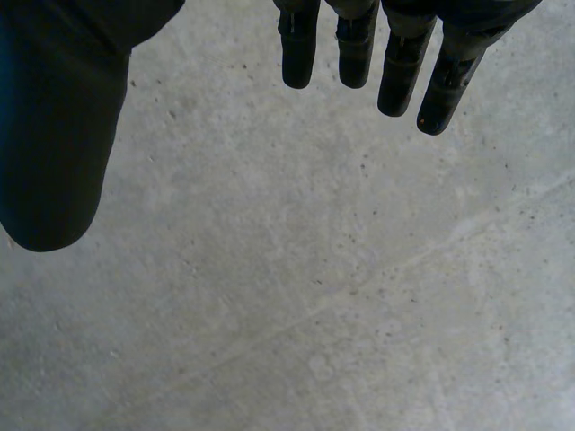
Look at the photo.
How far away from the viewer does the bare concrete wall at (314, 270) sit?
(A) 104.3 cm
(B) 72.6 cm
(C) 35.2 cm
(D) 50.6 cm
(B) 72.6 cm
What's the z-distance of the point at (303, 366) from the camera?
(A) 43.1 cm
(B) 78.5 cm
(B) 78.5 cm
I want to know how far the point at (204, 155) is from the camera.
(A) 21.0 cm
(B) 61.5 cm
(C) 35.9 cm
(B) 61.5 cm
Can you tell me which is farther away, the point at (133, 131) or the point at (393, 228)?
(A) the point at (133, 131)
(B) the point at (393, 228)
(B) the point at (393, 228)
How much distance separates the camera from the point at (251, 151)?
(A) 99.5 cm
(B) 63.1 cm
(B) 63.1 cm
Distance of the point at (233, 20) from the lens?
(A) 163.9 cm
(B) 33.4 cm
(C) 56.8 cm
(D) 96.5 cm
(C) 56.8 cm
